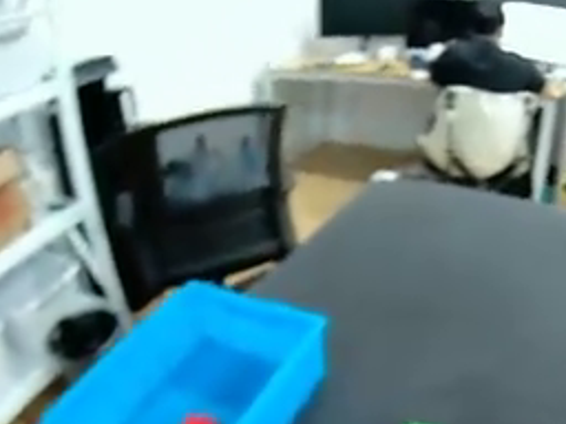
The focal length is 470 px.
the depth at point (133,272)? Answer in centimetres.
Approximately 155.8 centimetres.

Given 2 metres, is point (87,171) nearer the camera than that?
Yes.

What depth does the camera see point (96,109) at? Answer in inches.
Approximately 69.0 inches.

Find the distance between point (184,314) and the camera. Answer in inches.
Approximately 19.1 inches.

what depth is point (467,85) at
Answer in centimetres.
Approximately 187.4 centimetres.

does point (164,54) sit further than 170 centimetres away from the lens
Yes.

